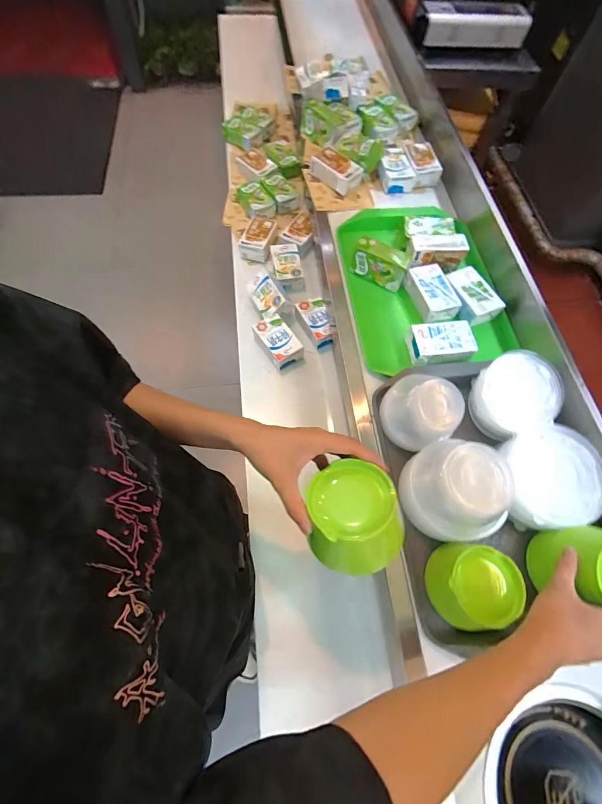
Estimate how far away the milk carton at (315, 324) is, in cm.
79.5
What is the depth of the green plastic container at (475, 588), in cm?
47.2
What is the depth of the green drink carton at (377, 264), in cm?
70.8
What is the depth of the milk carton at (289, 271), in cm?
87.1
